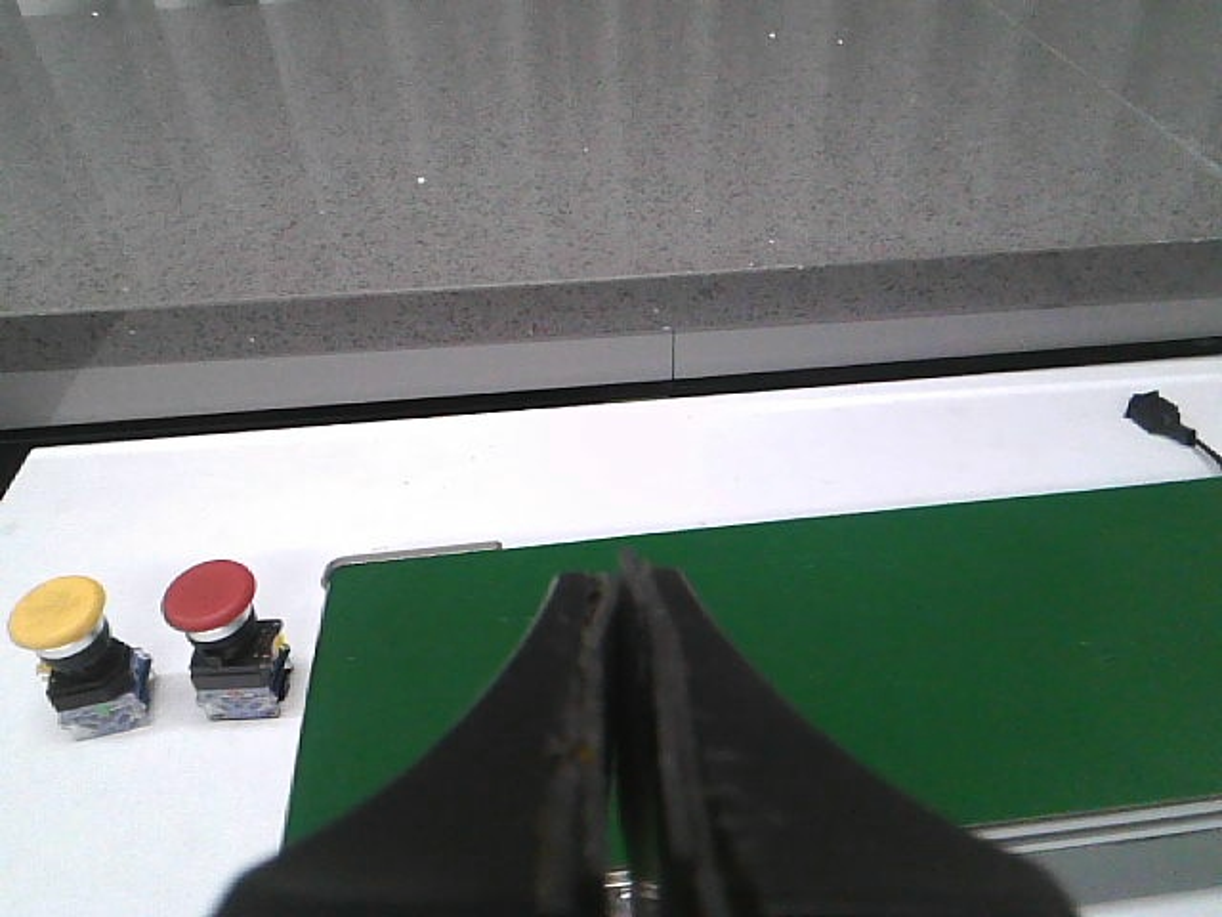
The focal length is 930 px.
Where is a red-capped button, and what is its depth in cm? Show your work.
Position in the image: (210, 597)
Opposite edges: (165, 596), (252, 596)
Span in pixels = 252 - 165 = 87 px
Physical span: about 3.8 cm
Depth = focal length * physical span / span in pixels = 930 * 3.8 / 87 = 40.6 cm
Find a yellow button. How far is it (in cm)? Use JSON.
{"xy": [58, 612], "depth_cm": 40.2}
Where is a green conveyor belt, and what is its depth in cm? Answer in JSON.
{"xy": [1012, 654], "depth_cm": 37.2}
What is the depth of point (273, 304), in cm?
55.4
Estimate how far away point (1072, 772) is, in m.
0.332
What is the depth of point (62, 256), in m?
0.599
